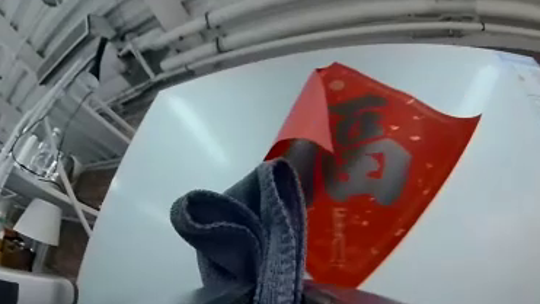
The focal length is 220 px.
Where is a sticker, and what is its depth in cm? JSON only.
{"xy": [380, 175], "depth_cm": 13.0}
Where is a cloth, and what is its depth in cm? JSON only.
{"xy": [265, 262], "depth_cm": 9.4}
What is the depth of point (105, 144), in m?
1.116
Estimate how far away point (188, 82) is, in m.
0.279
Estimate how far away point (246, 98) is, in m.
0.219
